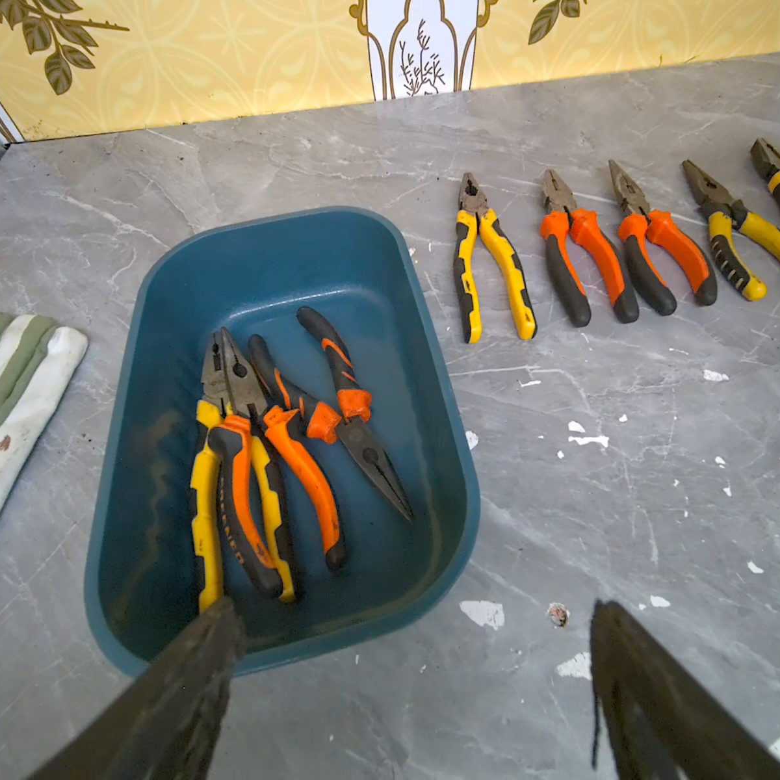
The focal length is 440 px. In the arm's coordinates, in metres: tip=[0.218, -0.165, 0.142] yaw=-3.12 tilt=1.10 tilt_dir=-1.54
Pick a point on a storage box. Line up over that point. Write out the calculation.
Storage box: pixel (291, 269)
Spot straight below the gripper: (415, 671)
Error right in the picture ≈ -0.085 m
Error up in the picture ≈ 0.228 m
Picture right, in the arm's axes = (cos(yaw), sin(yaw)) = (cos(-3.12), sin(-3.12)) = (-1.000, -0.022)
Picture up, in the arm's axes = (-sin(yaw), cos(yaw)) = (0.022, -1.000)
Move = error right × picture right + error up × picture up = -0.085 × (-1.000, -0.022) + 0.228 × (0.022, -1.000) = (0.090, -0.226) m
Goal = tip + move = (0.218, -0.165) + (0.090, -0.226) = (0.308, -0.391) m
Length of the move = √(0.090² + (-0.226)²) = 0.243 m
Lined up before moving (within 0.02 m)? 0.243 ≥ 0.02, so no
